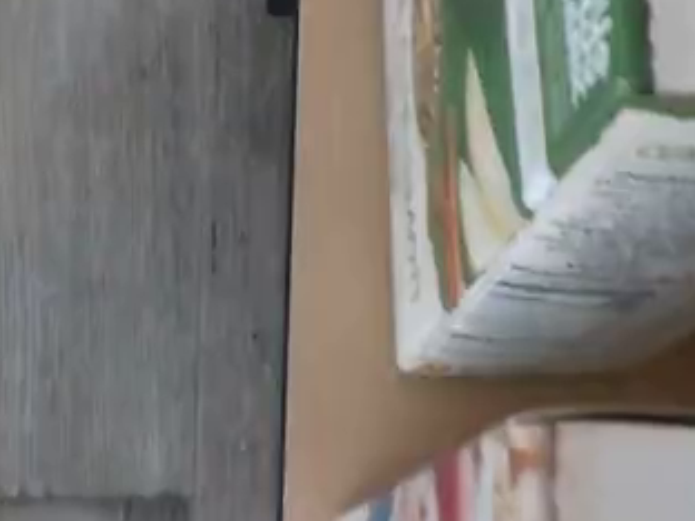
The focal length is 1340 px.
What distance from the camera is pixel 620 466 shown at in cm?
15.5

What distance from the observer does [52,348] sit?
43.9cm

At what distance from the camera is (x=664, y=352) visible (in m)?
0.370

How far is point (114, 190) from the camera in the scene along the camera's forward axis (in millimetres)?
456

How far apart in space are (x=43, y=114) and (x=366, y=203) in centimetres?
14.2

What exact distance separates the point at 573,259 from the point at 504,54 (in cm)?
3.9

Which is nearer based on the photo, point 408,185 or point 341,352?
point 408,185

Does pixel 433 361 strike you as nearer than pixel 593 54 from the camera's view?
No

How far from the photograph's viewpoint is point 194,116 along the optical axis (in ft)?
1.524

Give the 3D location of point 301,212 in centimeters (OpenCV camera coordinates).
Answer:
(-1.3, -1.3, 37.6)

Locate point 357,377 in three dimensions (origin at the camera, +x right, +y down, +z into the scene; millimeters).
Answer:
(3, 32, 363)

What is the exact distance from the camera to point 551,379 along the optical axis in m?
0.362

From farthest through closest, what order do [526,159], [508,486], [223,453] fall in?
[223,453], [526,159], [508,486]

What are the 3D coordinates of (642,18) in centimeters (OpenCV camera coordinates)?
(3.7, -3.0, 17.2)

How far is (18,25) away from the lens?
0.470 metres

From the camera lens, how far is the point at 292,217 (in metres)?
0.377

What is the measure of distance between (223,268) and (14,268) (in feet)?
0.226

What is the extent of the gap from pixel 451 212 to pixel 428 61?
0.127 ft

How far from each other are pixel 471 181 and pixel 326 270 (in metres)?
0.122

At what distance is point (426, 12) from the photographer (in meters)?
0.298

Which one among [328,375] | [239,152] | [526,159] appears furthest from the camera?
[239,152]

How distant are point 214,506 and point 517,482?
28.2cm

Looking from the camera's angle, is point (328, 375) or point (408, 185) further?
point (328, 375)
